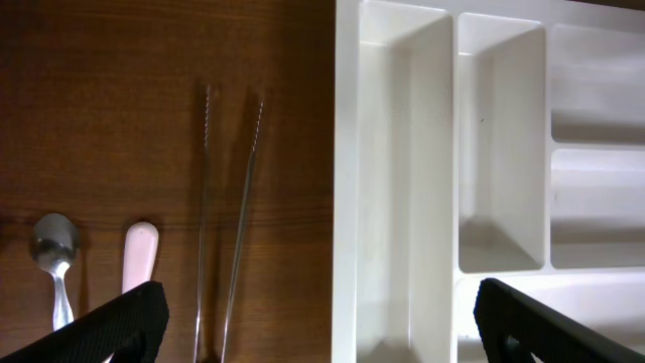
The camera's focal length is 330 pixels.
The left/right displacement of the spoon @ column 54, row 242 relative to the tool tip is 19.0 cm left.
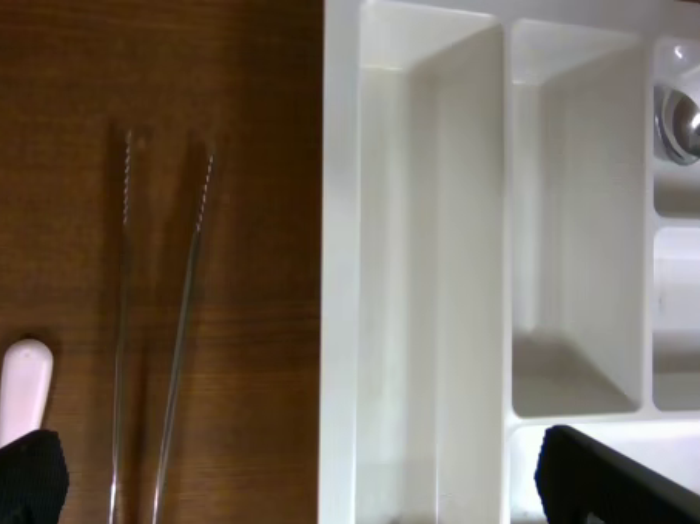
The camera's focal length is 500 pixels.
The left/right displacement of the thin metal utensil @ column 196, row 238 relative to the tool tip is 5.6 cm left.
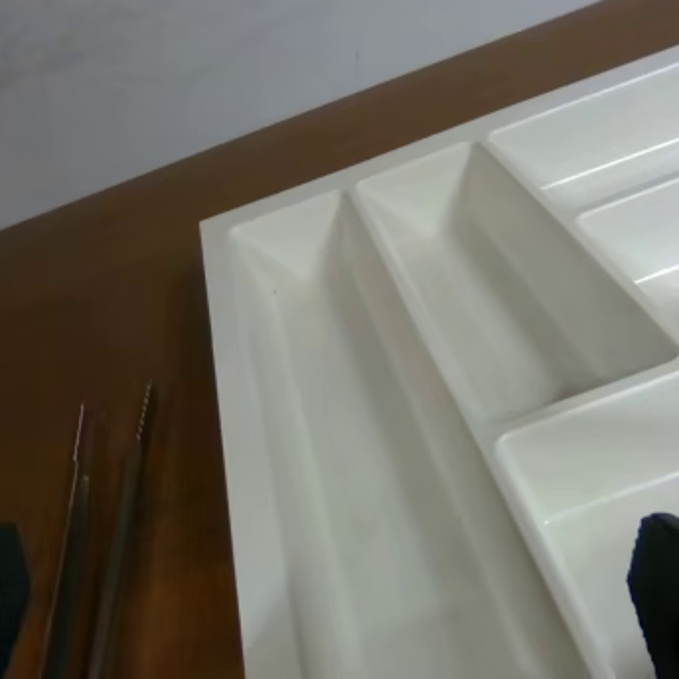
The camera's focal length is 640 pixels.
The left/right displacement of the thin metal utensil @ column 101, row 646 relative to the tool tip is 9.4 cm left.
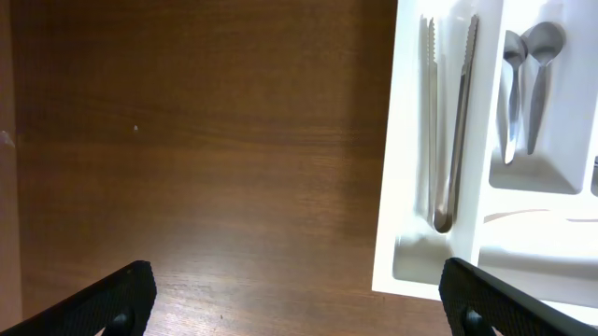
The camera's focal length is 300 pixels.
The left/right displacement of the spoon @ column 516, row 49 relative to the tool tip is 21.9 cm right.
